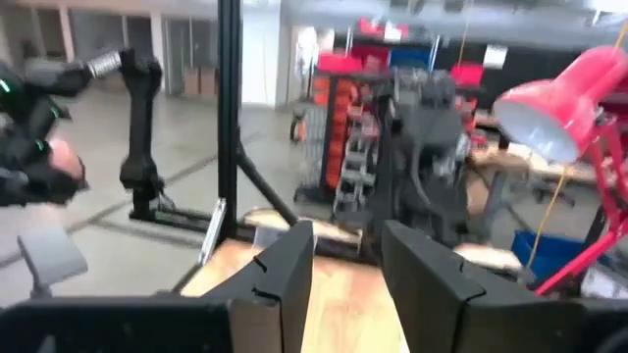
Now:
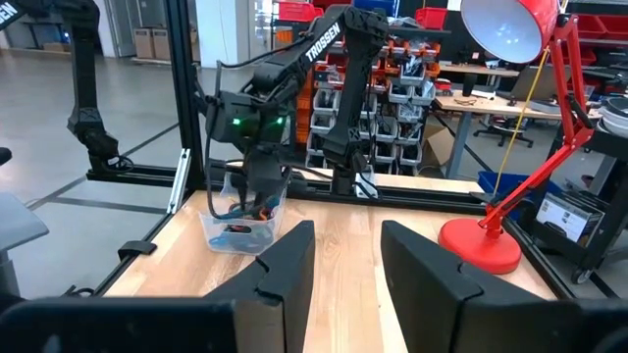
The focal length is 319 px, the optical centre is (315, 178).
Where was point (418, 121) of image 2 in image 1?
[451, 173]
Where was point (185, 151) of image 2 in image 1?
[221, 201]
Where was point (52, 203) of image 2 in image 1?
[92, 226]
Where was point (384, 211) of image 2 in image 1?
hidden
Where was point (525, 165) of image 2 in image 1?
[567, 228]
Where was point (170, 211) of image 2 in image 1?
[201, 260]
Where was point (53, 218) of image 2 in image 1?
[91, 241]
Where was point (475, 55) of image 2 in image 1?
hidden
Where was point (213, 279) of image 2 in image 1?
hidden
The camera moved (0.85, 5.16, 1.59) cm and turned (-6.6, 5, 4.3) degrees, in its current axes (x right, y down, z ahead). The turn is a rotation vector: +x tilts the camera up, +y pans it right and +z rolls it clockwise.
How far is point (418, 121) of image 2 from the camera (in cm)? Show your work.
In image 1: (451, 173)
Lens distortion: small
Without the rotation = (451, 173) rotated by (6.6, -5, -4.3) degrees = (418, 128)
Parallax in y = 128 - 121 = 7 px, too small to triangulate
Depth by eye: about 223.6 cm
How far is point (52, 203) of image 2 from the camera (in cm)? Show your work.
In image 1: (92, 226)
Lens distortion: small
Without the rotation = (92, 226) rotated by (6.6, -5, -4.3) degrees = (55, 209)
Parallax in y = 209 - 203 = 6 px, too small to triangulate
Depth by eye: about 218.5 cm
